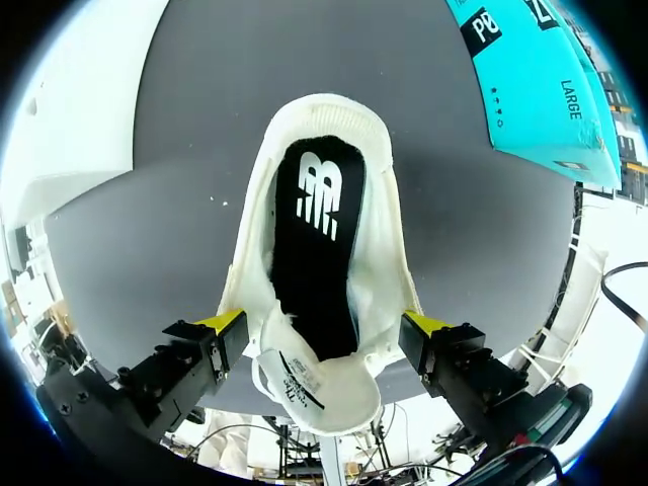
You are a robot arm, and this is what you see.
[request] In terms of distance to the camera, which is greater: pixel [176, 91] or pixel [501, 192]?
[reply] The farther one is pixel [501, 192].
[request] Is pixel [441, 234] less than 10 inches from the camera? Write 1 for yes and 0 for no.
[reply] 1
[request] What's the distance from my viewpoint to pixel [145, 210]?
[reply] 6.6 inches, roughly.
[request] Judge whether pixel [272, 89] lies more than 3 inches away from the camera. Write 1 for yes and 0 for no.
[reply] 1
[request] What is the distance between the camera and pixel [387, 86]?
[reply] It's roughly 6.3 inches from the lens.
